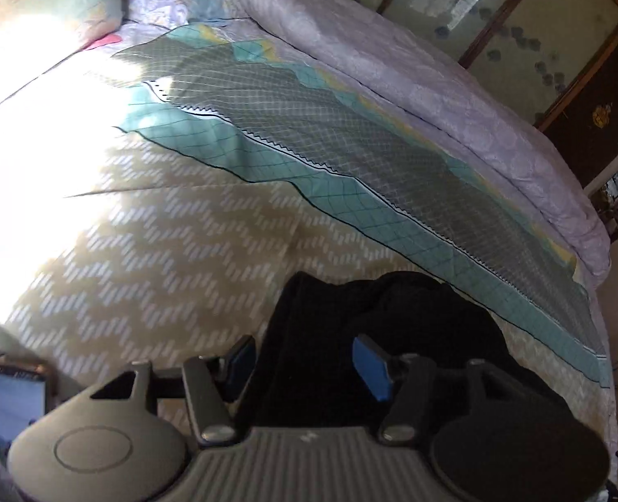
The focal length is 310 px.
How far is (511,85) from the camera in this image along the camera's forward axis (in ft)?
4.78

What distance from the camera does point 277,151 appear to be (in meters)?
0.37

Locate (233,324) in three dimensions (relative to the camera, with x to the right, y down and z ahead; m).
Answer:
(-0.059, 0.057, 0.231)

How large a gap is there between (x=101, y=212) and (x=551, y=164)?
46.54 inches

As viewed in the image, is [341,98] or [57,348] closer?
[57,348]

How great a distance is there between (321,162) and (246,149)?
10.2cm

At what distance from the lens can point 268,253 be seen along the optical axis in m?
0.28

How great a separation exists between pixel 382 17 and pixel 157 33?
3.017ft

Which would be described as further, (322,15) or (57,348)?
(322,15)

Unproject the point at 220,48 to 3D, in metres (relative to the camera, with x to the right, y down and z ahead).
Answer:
(-0.160, -0.375, 0.456)

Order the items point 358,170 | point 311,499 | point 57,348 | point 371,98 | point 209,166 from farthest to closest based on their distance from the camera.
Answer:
point 371,98 > point 358,170 > point 209,166 > point 57,348 > point 311,499

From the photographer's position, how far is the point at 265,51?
524 mm

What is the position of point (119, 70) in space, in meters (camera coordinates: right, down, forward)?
(-0.295, -0.289, 0.351)

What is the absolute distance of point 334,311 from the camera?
0.838 feet

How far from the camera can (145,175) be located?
0.902 ft

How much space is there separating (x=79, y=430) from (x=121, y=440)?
0.043ft

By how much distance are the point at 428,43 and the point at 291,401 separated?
137.1 centimetres

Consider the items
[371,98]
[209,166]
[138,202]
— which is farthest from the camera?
[371,98]

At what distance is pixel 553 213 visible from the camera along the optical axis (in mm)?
776

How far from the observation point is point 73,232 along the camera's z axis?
8.27 inches

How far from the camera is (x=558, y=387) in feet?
1.22

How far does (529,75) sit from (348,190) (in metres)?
1.99

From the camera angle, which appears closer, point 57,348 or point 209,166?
point 57,348
